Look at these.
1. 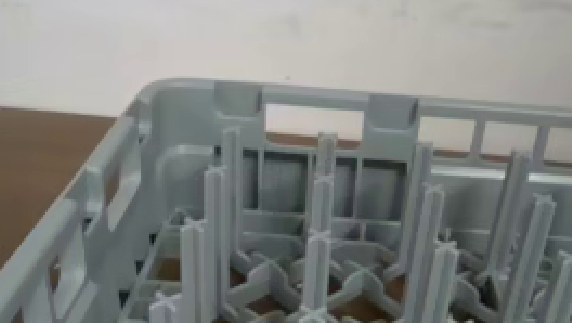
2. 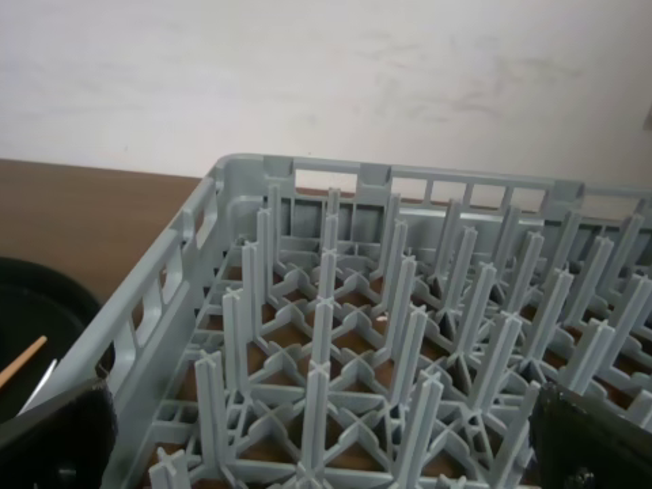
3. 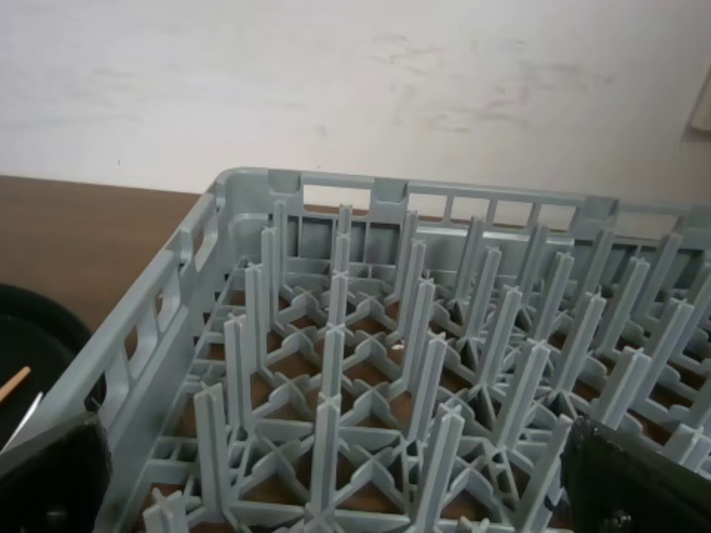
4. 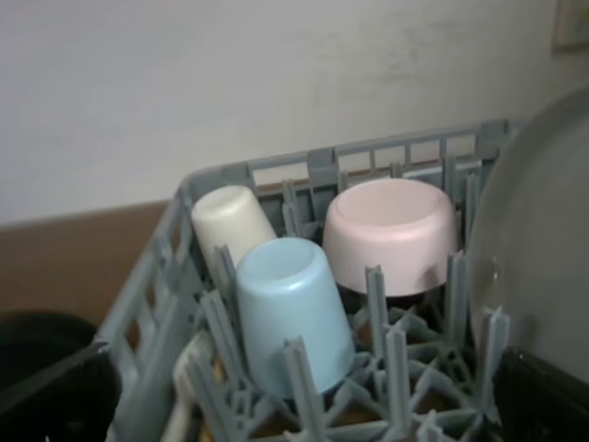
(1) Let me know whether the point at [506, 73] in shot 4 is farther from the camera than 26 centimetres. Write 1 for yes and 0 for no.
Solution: 1
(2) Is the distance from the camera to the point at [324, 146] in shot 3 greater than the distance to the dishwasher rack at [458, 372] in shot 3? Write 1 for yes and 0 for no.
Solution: 1
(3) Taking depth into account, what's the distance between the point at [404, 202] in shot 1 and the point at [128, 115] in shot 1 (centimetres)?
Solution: 16.9 centimetres
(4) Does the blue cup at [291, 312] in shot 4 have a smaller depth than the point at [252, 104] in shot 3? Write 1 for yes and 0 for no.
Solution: 1
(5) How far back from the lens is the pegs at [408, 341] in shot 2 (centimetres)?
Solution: 26.8 centimetres
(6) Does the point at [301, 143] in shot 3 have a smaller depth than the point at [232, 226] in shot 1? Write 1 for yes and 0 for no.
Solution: 0
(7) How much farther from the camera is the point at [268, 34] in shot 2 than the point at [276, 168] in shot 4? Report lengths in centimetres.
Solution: 9.9 centimetres
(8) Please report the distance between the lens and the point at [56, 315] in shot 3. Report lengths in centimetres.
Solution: 35.5 centimetres
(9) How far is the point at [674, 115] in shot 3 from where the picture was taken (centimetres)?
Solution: 55.9 centimetres
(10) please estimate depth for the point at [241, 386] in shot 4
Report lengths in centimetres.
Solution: 28.7 centimetres
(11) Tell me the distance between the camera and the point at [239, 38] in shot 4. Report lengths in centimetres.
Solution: 53.9 centimetres
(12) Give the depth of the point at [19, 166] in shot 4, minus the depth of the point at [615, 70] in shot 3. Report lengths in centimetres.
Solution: 9.0 centimetres
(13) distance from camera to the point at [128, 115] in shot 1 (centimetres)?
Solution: 38.3 centimetres
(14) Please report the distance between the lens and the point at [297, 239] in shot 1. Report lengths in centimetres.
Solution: 43.6 centimetres
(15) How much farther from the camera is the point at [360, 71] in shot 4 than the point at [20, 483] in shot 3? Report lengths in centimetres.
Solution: 49.0 centimetres
